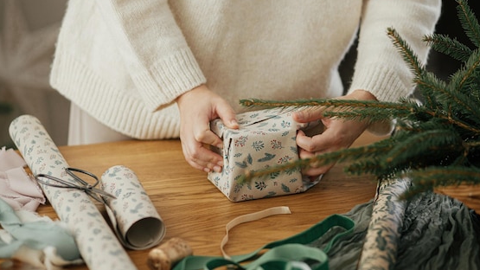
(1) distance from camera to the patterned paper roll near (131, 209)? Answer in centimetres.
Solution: About 132.5 centimetres
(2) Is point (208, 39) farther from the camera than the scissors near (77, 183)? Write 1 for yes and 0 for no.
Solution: 1
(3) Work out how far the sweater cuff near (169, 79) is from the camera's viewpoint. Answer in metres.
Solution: About 1.611 metres
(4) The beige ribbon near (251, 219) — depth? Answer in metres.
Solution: About 1.404 metres
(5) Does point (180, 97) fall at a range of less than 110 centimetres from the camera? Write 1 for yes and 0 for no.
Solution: 0
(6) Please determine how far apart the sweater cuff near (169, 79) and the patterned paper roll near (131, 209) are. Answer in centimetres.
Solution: About 34.3 centimetres
